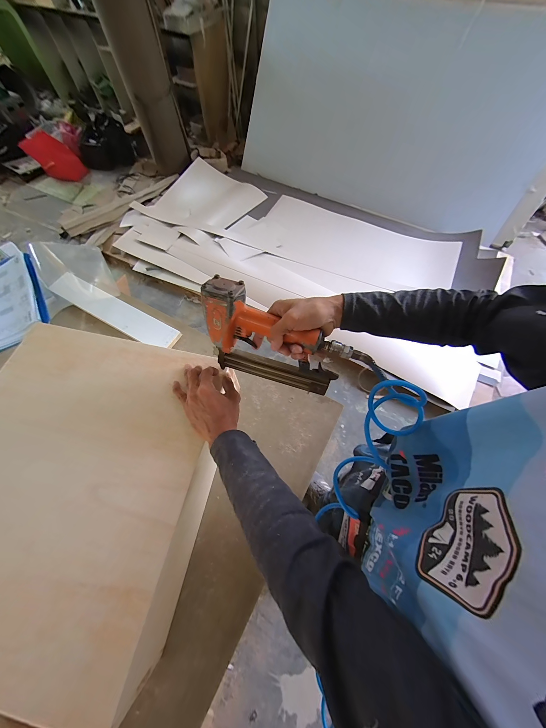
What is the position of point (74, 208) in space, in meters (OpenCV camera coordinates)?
(-1.686, -1.325, 2.067)

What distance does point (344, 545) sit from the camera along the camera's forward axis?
1.483ft

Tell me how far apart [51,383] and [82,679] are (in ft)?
1.41

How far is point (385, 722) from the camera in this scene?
0.500 feet

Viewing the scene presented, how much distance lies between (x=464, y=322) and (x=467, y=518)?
247 mm

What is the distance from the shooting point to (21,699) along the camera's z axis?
0.29 meters

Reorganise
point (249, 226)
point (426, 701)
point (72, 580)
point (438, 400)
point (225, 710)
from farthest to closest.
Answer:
point (249, 226)
point (438, 400)
point (225, 710)
point (72, 580)
point (426, 701)

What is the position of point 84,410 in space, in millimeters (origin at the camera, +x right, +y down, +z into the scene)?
(-348, 85, 448)

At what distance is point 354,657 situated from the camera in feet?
0.58

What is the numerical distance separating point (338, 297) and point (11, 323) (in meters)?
0.92

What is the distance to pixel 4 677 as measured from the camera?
305 mm

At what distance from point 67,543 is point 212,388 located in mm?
313

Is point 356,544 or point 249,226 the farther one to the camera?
point 249,226

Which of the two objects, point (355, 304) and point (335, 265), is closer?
point (355, 304)

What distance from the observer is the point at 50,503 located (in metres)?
0.39

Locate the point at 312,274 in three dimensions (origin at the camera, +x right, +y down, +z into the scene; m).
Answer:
(0.277, -0.620, 1.680)

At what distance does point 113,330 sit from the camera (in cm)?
70.4

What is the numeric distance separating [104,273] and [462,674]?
1053 millimetres

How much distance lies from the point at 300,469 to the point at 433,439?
11.86 inches

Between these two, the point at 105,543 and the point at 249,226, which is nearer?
the point at 105,543

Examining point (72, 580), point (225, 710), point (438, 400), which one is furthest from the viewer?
point (438, 400)

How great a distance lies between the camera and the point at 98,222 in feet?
6.61

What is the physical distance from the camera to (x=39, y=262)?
777 mm
